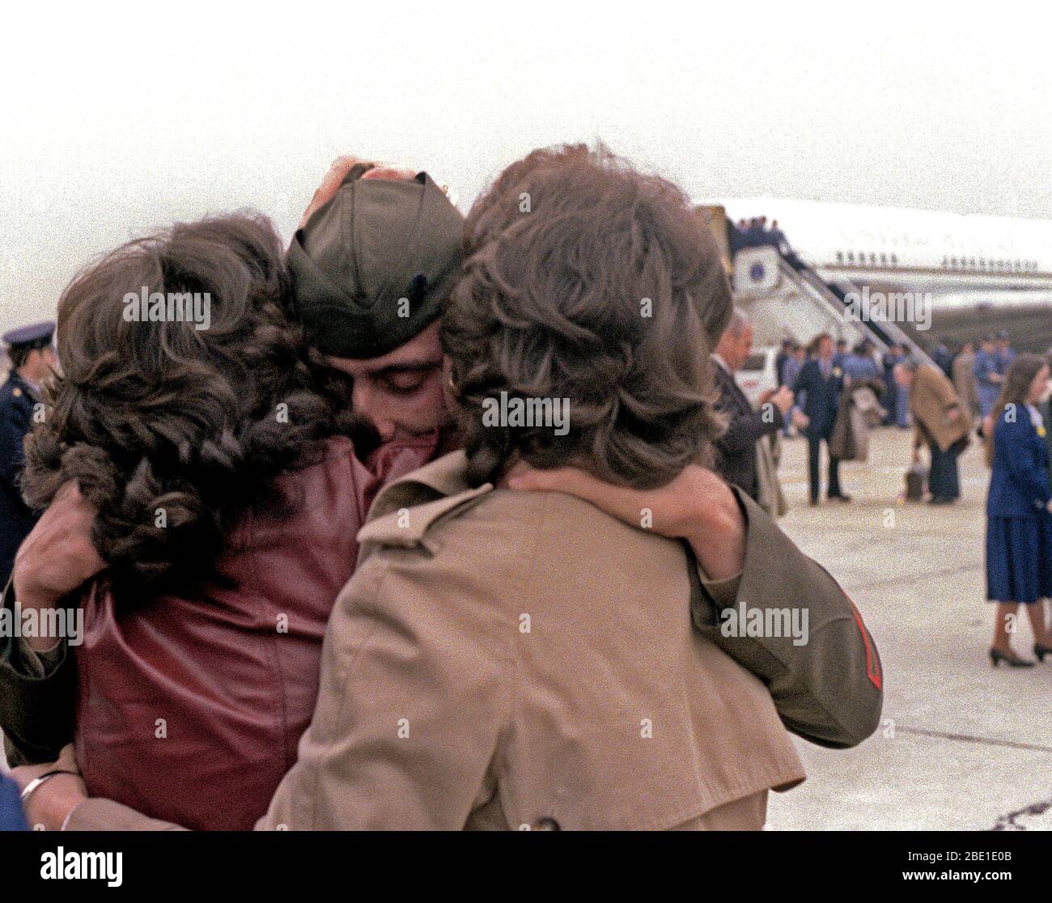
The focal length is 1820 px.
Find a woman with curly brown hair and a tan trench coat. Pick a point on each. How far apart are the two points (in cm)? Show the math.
Woman with curly brown hair: pixel (200, 518), depth ≈ 177.9 cm
Tan trench coat: pixel (528, 674), depth ≈ 166.0 cm
Difference across the image ≈ 34.9 cm
Depth difference = 177.9 - 166.0 = 11.9 cm
Total distance = sqrt(difference across the image^2 + depth difference^2) = sqrt(34.9^2 + 11.9^2) = 36.9 cm
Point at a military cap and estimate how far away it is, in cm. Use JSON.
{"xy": [375, 263], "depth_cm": 179.9}
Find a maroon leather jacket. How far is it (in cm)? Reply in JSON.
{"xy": [226, 657], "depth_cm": 178.9}
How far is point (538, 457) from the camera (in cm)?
171.4
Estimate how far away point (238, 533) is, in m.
1.81
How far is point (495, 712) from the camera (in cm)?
164.7
